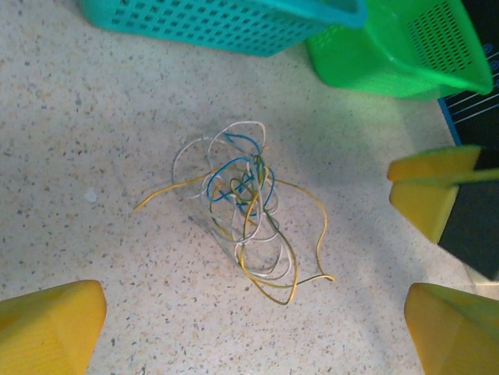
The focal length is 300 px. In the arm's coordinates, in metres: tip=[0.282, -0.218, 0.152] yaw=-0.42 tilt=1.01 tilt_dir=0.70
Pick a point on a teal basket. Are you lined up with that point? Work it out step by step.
Teal basket: at (234, 23)
Where the gripper would land if it went straight down: (134, 305)
Gap right in the image ≈ 0.033 m
Gap up in the image ≈ 0.221 m
Image right, in the arm's axes = (cos(yaw), sin(yaw)) = (cos(-0.42), sin(-0.42)) = (0.913, -0.408)
Image up, in the arm's axes = (-sin(yaw), cos(yaw)) = (0.408, 0.913)
Move = gap right × image right + gap up × image up = 0.033 × (0.913, -0.408) + 0.221 × (0.408, 0.913) = (0.120, 0.188) m
Goal = tip + move = (0.282, -0.218) + (0.120, 0.188) = (0.402, -0.030) m
Length of the move = √(0.120² + 0.188²) = 0.223 m
Lined up (within 0.02 m)? 0.223 ≥ 0.02, so no
